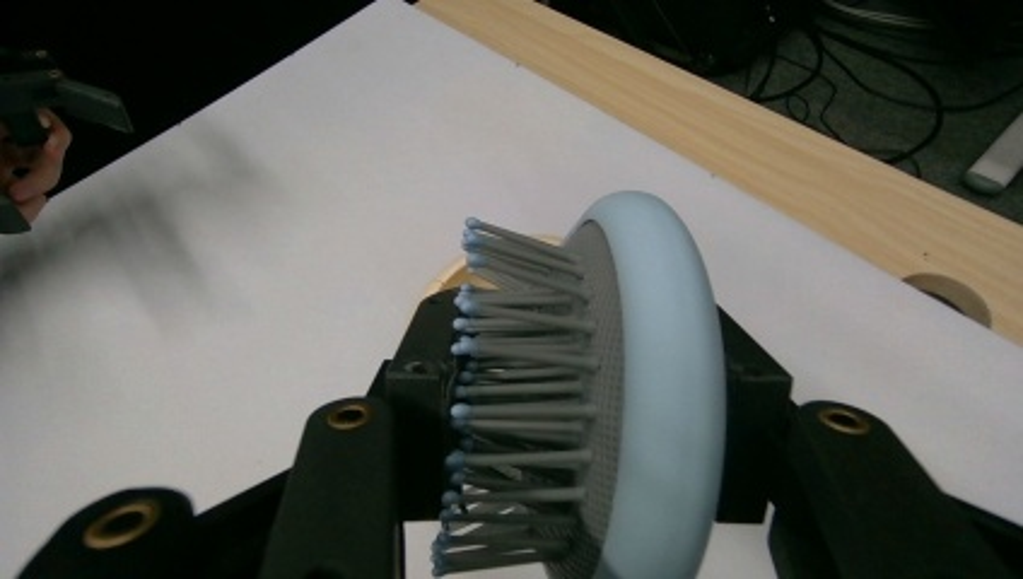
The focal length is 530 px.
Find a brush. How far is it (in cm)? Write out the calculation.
Position in the image: (585, 461)
Edges: (457, 379), (725, 392)
Size in pixels = √((725 - 457)² + (392 - 379)²) = 268 px
Real size ≈ 3.7 cm
Distance = focal length · real size / size in pixels = 530 · 3.7 / 268 = 7.3 cm
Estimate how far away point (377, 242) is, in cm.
37.1
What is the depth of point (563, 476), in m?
0.075
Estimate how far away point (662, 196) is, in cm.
35.3
